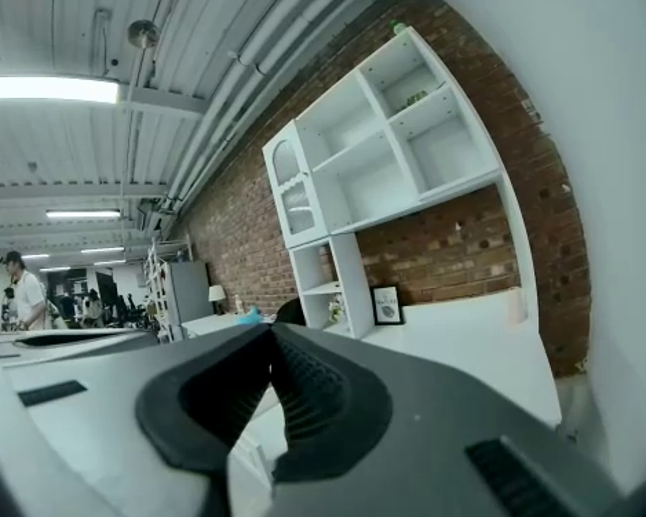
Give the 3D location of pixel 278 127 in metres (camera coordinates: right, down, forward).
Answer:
(-0.319, -1.047, 1.437)

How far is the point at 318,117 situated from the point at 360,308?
1006mm

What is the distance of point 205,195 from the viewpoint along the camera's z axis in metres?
2.46

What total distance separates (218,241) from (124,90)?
1.93m

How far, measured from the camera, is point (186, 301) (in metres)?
2.35

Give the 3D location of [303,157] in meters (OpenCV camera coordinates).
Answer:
(-0.081, -0.493, 0.948)

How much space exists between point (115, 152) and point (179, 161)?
894 mm

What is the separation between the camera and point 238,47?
1052 millimetres

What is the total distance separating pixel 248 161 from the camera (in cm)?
174.8

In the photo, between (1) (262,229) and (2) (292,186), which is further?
(1) (262,229)

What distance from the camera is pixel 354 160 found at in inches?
37.50

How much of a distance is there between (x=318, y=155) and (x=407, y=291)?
2.801 feet

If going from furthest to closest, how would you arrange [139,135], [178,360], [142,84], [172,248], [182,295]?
[172,248] → [182,295] → [139,135] → [142,84] → [178,360]

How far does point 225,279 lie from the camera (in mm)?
2391

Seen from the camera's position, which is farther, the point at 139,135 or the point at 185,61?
the point at 139,135

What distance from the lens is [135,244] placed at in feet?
11.02

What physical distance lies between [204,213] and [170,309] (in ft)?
4.74

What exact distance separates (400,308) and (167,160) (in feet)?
10.17

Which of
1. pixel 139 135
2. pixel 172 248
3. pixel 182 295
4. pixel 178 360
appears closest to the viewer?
pixel 178 360

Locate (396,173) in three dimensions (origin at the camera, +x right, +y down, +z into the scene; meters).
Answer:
(0.365, -0.397, 0.956)

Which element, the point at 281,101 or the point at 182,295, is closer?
the point at 281,101

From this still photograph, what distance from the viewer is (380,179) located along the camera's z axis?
3.305 feet

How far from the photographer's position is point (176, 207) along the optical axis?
9.069 feet
